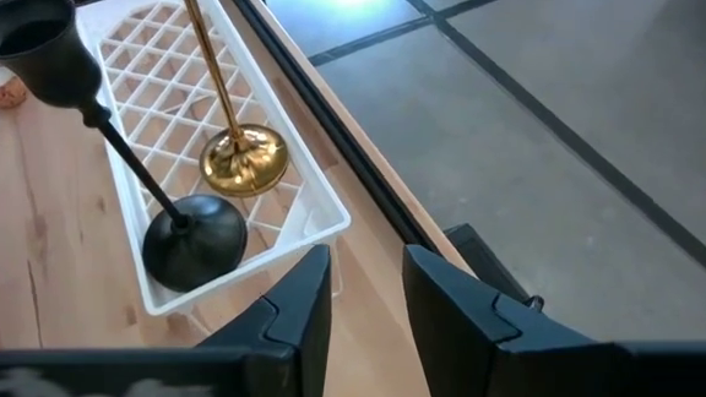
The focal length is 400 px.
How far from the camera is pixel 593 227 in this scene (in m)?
1.396

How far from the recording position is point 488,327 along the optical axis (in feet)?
0.211

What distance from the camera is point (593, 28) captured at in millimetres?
1994

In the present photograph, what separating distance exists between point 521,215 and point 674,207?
0.553 meters

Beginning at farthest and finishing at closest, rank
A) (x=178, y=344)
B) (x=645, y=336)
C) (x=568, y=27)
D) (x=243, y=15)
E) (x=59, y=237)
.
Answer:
(x=568, y=27)
(x=645, y=336)
(x=243, y=15)
(x=59, y=237)
(x=178, y=344)

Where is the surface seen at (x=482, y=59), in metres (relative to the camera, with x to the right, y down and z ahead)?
(0.589, -0.636, 1.849)

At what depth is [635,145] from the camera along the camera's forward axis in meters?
1.600

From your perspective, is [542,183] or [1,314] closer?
[1,314]

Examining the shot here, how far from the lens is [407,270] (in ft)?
0.335

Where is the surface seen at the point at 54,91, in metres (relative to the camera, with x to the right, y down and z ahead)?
(-0.102, -0.037, 0.132)

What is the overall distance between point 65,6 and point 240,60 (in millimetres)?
243

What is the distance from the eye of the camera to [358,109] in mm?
1659

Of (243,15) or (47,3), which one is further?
(243,15)

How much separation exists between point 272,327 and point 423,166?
58.49 inches

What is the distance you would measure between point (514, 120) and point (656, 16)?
3.666 feet

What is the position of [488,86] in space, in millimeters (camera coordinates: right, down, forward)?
(585, -486, 1756)

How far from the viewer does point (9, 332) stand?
1.219ft

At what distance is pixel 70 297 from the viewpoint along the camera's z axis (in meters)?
0.390

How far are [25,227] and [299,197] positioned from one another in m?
0.363

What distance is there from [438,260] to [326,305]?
0.028 metres

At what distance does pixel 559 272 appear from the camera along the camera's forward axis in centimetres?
130.3

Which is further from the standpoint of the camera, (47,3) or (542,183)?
(542,183)

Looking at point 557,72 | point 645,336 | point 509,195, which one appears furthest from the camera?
point 557,72
